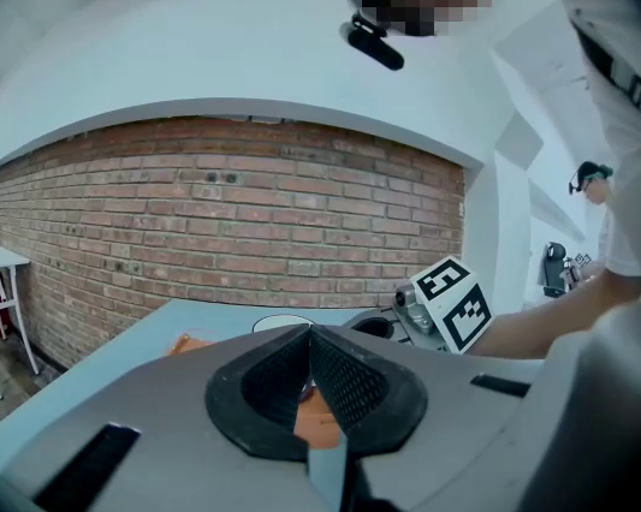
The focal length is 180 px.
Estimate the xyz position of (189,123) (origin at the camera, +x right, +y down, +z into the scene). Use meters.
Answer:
(-0.472, -0.478, 0.461)

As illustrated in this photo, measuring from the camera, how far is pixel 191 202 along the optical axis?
0.51 m

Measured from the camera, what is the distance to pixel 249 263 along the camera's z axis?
580 mm

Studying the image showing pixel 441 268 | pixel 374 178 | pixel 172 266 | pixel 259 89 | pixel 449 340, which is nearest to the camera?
pixel 449 340

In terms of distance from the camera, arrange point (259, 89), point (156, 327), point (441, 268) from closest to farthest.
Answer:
point (441, 268) < point (156, 327) < point (259, 89)

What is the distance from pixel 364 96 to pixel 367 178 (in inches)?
11.28

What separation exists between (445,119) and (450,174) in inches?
10.74

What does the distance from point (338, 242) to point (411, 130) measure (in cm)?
47.4

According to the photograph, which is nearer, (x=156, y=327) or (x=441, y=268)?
(x=441, y=268)

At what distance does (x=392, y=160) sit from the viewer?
65.1 centimetres

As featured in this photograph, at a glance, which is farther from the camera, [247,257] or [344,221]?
[344,221]

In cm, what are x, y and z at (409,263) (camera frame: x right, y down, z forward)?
(36.6, 3.6, 71.9)

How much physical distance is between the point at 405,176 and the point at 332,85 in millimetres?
441

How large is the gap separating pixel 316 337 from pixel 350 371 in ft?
0.12

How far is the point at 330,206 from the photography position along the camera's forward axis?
61.8 centimetres

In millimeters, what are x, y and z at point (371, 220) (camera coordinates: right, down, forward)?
(189, -130, 659)

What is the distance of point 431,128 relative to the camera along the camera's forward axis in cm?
52.4

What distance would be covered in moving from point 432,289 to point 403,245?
564 mm

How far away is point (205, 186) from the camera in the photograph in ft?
1.69

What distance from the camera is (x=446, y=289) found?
16.9 centimetres

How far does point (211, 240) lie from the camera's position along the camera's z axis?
1.776 ft

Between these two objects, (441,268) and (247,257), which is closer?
(441,268)

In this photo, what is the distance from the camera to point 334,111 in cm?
45.8
